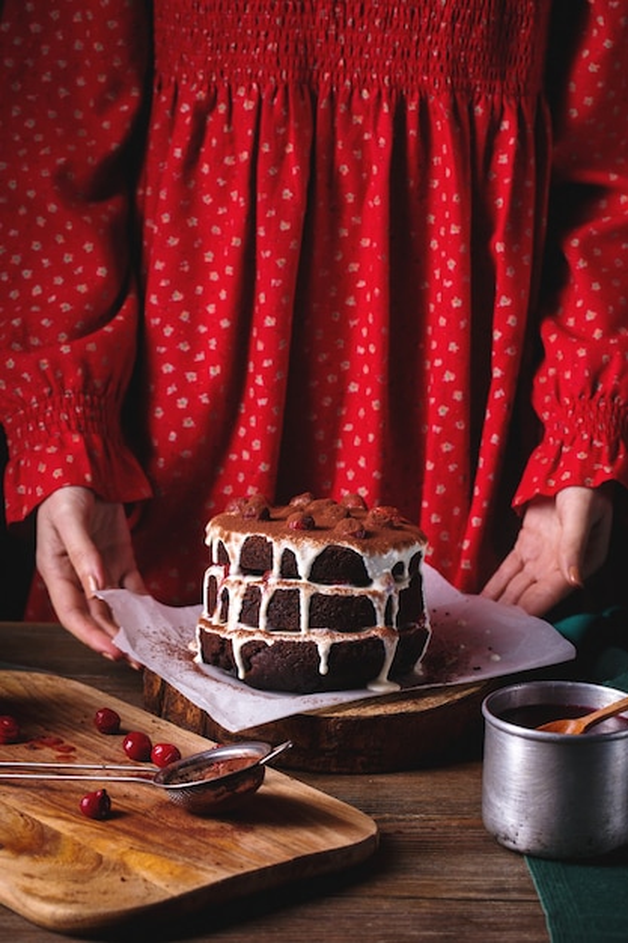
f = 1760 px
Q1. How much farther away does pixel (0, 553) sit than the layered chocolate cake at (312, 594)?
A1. approx. 1.5 feet

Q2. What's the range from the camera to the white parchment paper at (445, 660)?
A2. approx. 4.4 feet

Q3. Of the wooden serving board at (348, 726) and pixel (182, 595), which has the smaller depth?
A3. the wooden serving board at (348, 726)

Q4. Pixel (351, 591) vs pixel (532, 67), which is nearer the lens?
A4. pixel (351, 591)

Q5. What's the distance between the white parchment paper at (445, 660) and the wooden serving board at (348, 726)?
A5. approx. 0.5 feet

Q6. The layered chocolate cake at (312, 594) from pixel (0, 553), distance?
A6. approx. 1.8 feet

